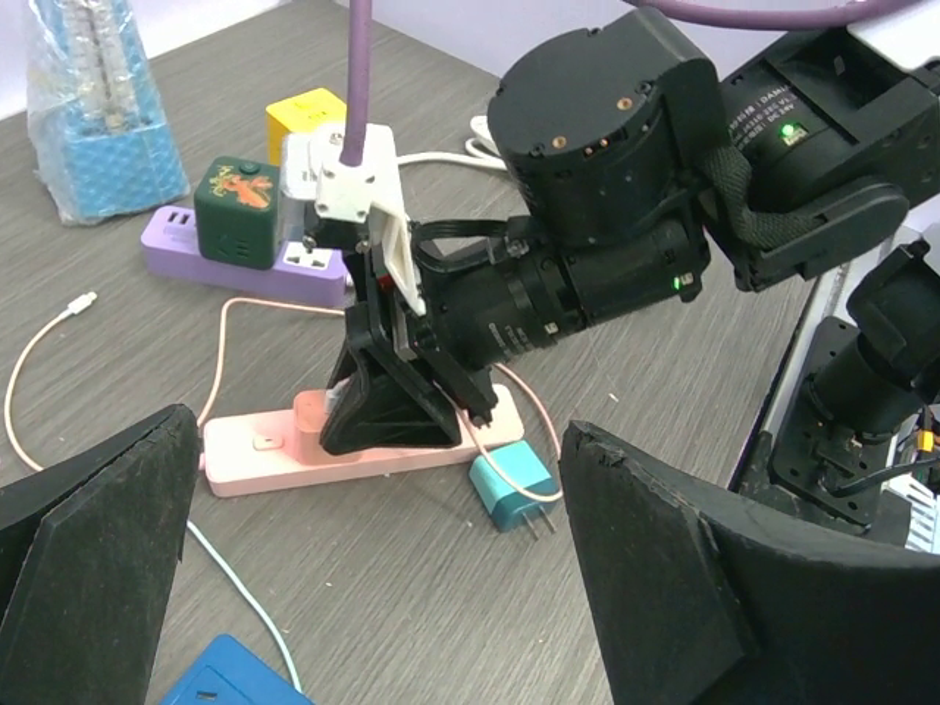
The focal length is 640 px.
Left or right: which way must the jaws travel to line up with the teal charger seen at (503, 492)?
right
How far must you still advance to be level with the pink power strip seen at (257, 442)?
Roughly 4.9 in ahead of the tips.
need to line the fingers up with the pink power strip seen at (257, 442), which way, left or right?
Pretty sure it's left.
